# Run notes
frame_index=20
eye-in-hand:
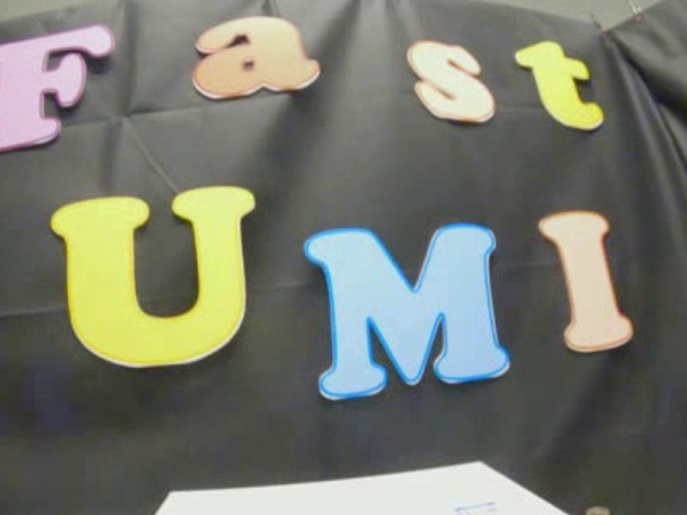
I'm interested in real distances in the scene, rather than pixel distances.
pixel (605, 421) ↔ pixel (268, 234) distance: 76.9 centimetres
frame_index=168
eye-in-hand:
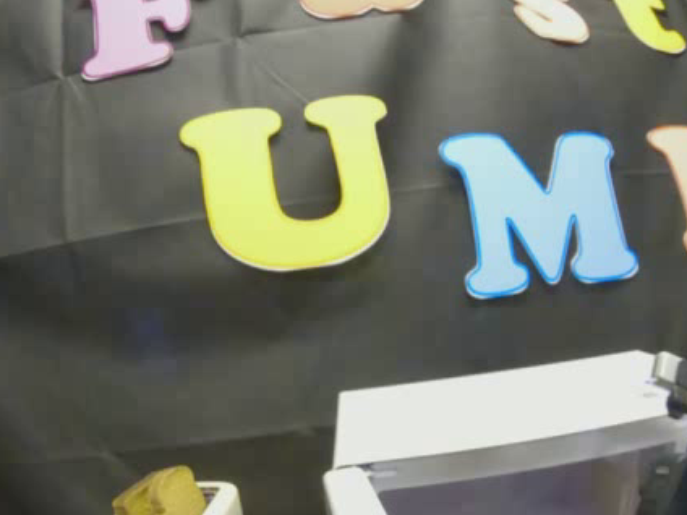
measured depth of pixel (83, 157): 81.5 centimetres
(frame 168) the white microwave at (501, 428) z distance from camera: 41.2 centimetres
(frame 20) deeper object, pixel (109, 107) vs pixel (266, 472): pixel (109, 107)
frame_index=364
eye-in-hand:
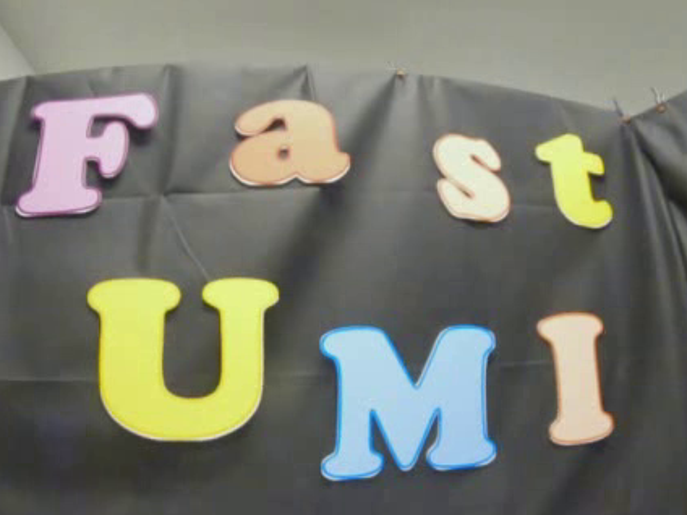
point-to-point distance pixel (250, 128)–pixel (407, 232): 44.3 centimetres
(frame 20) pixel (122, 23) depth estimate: 103.1 centimetres
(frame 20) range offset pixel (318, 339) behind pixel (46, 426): 18.3 centimetres
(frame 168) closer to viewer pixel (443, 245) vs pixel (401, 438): pixel (401, 438)
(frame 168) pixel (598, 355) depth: 83.9 centimetres
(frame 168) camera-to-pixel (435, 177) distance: 88.7 centimetres
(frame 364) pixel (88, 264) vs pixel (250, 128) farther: pixel (250, 128)
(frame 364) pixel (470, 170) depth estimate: 124.7 centimetres
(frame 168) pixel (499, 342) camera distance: 83.2 centimetres
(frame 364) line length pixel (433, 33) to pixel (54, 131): 162.9 centimetres
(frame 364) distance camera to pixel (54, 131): 102.7 centimetres
